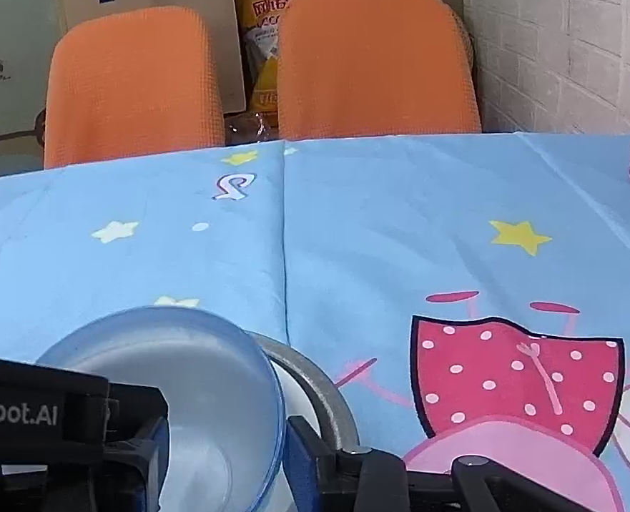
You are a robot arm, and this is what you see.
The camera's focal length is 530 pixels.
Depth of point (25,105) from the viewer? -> Maybe 1.4 m.
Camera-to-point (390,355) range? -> It's 0.3 m away.
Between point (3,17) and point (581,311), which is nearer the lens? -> Point (581,311) is nearer.
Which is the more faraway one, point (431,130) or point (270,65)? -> That would be point (270,65).
